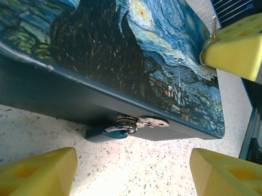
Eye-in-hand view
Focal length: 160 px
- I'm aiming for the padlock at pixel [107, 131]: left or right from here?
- The answer is left.
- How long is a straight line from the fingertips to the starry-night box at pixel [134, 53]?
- That's about 5.9cm.
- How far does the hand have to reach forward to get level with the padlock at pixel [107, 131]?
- About 2.2cm.
